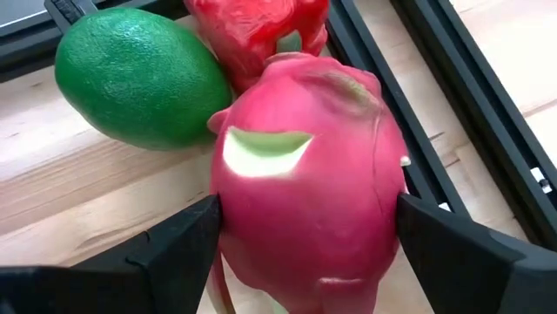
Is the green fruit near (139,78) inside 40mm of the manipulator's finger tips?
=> no
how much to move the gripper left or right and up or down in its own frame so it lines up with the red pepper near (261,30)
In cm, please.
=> 2.1 to the left and 6.4 up
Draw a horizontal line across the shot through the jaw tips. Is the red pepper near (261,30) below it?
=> no
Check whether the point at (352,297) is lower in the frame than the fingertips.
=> yes
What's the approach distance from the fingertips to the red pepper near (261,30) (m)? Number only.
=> 0.041
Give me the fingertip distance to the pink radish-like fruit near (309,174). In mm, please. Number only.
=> 21
